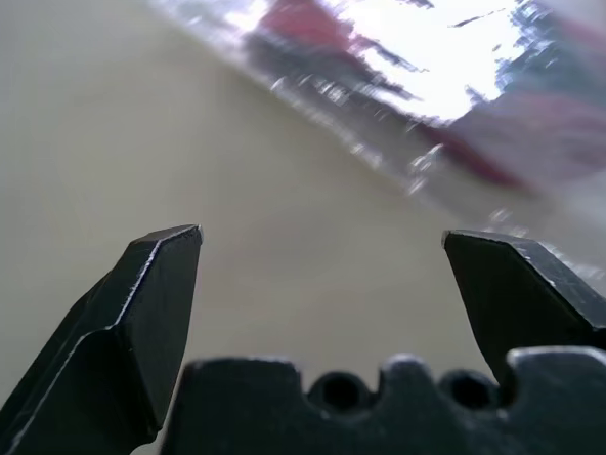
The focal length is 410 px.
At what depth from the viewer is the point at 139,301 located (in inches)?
2.49

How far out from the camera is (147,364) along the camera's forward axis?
0.06 m

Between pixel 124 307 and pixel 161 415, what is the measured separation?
0.069 ft

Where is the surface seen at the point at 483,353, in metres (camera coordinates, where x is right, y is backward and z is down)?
(0.038, -0.085, 0.026)

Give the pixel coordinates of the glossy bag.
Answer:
(433, 87)

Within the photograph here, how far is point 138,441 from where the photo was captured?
0.07 meters

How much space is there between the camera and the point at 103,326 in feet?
0.19

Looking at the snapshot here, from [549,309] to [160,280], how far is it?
2.58 inches

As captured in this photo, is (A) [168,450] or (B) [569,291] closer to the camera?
(A) [168,450]

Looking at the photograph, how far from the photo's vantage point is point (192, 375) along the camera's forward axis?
0.05 meters

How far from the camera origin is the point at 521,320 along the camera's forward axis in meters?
0.07

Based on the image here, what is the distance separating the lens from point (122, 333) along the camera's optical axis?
0.06 meters

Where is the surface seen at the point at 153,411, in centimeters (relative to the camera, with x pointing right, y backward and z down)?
(-2.4, -6.5, 3.0)

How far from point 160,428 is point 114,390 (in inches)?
0.46

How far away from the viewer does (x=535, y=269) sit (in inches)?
2.69
